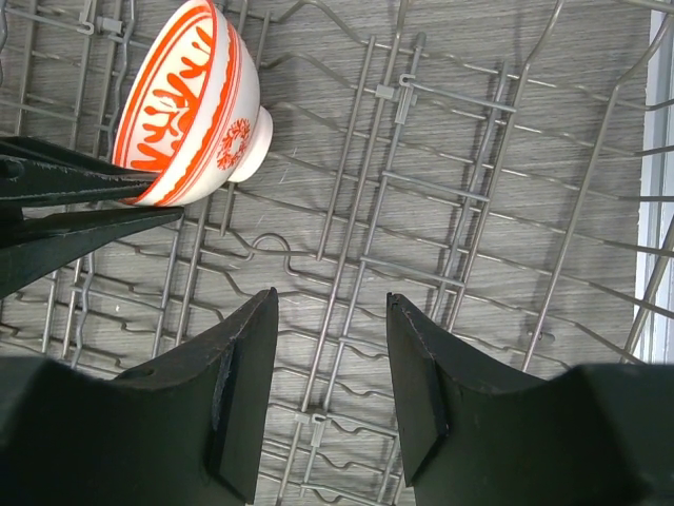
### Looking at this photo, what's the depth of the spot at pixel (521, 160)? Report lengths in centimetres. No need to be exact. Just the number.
27

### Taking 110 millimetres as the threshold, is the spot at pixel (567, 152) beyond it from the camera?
yes

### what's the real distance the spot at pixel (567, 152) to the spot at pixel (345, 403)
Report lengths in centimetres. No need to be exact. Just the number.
23

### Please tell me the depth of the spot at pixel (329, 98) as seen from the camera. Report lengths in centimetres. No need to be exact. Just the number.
28

